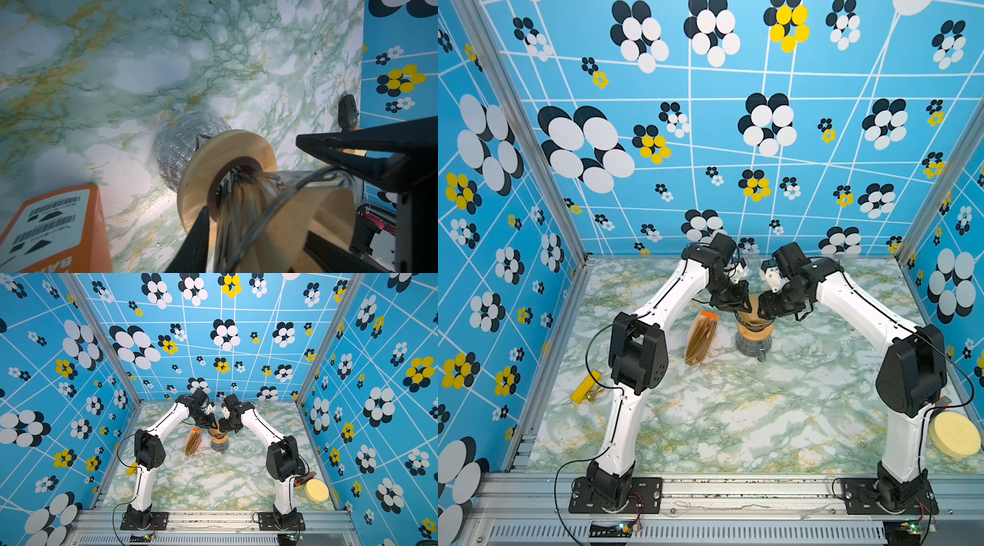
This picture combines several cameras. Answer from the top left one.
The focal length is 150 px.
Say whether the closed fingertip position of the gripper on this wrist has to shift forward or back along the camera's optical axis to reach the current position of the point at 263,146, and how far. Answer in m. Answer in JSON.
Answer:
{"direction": "forward", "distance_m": 0.049}

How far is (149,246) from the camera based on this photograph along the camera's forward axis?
0.216 m

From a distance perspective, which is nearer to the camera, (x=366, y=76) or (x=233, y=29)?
(x=233, y=29)

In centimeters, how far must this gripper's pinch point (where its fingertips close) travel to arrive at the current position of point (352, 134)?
9.4

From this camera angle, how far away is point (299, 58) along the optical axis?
30.5 centimetres

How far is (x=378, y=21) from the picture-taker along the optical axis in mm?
433

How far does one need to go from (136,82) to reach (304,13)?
31.4 cm

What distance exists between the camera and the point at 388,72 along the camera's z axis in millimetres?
461

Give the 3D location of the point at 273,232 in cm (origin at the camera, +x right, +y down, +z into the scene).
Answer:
(1.8, 4.1, 6.3)

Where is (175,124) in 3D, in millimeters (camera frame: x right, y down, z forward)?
(-67, -2, 195)

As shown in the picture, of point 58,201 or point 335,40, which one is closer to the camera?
point 58,201

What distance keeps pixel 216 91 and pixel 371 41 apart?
0.543 m

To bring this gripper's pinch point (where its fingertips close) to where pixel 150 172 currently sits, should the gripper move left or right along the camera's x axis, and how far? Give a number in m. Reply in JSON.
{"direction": "left", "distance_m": 0.100}

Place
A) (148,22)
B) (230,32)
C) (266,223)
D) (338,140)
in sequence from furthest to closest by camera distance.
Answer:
(230,32), (148,22), (338,140), (266,223)

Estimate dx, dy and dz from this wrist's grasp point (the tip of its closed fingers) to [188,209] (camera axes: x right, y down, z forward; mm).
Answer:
(-29, 7, 19)

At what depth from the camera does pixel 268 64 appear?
0.266 m

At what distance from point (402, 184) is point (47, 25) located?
0.980ft

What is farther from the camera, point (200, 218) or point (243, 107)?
point (243, 107)

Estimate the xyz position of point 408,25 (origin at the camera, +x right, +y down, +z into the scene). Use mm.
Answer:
(468, -244, 393)

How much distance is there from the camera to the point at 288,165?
355mm

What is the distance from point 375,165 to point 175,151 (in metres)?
0.178

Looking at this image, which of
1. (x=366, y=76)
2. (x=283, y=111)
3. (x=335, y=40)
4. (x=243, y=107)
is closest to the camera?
(x=243, y=107)

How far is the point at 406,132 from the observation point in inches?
3.31

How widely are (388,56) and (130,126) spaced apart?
66.9 centimetres

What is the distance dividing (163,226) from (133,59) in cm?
21.0

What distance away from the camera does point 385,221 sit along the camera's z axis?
0.624m

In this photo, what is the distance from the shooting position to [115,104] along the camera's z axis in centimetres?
16.5
